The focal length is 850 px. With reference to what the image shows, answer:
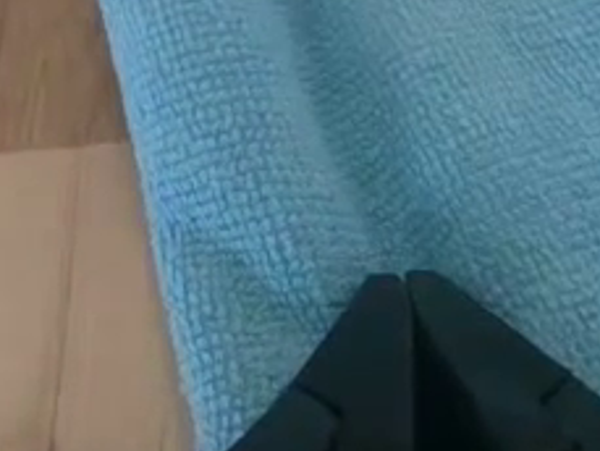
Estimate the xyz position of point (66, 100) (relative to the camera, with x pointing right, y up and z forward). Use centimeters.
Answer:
(-3.7, 2.0, 13.3)

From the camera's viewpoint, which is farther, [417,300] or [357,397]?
[417,300]

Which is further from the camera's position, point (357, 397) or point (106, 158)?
point (106, 158)

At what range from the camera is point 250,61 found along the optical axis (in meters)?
0.121

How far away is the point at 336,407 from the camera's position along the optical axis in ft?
0.232

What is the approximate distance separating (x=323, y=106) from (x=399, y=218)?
0.021 m

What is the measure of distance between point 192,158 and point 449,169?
35 millimetres

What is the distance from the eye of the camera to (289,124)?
0.119 metres

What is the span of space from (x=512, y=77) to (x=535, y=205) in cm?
2.1

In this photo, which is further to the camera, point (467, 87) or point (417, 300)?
point (467, 87)

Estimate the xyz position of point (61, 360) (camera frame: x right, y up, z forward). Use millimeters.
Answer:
(-32, -18, 117)

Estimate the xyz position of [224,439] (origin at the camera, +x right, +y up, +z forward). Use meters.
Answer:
(-0.009, -0.025, 0.104)

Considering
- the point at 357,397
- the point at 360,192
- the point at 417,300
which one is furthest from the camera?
the point at 360,192

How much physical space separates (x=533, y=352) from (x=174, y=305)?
0.049 meters

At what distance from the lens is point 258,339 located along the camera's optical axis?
10.8 centimetres

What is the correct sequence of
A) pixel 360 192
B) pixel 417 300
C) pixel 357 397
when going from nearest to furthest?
1. pixel 357 397
2. pixel 417 300
3. pixel 360 192

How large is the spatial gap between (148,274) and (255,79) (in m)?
0.031

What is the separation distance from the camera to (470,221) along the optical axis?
115mm

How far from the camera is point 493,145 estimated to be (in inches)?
4.69

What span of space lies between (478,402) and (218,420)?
4.3 cm

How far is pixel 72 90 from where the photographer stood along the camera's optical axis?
0.134 m

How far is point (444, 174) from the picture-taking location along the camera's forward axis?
0.386ft

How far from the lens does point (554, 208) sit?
115 mm
